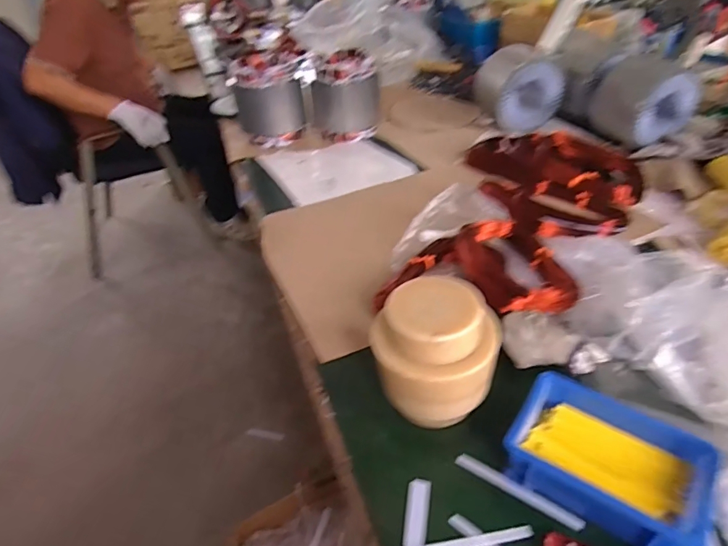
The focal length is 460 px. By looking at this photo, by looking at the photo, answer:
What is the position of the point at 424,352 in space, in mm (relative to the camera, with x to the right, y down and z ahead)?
(51, 67, 392)

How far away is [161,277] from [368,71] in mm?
1573

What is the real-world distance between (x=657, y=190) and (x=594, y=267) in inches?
12.61

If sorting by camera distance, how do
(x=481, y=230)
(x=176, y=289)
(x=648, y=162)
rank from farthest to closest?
(x=176, y=289) > (x=648, y=162) > (x=481, y=230)

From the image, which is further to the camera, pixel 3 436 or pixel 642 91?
pixel 3 436

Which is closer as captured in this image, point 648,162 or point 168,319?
point 648,162

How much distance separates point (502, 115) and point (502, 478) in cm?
80.9

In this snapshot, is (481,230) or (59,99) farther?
(59,99)

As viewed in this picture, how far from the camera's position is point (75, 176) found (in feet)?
6.41

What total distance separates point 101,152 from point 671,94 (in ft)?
6.48

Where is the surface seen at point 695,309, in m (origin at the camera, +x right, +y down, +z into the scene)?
(0.316, 0.035, 0.442)

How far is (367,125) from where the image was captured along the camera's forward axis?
3.467ft

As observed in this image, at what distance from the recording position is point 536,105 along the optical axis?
100.5 centimetres

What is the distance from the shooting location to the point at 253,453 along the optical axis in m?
1.29

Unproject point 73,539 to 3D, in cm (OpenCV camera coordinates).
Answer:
(-75.4, 69.0, 120.0)

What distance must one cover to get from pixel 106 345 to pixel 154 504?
0.68 m

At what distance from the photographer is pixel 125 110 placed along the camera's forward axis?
166.6cm

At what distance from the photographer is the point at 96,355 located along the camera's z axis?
1647 mm

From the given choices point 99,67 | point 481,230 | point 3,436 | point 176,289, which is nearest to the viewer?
point 481,230

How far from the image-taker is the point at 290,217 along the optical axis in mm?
772

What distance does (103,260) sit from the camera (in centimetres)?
217.5

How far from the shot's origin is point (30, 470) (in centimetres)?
136.9

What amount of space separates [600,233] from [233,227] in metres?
1.81
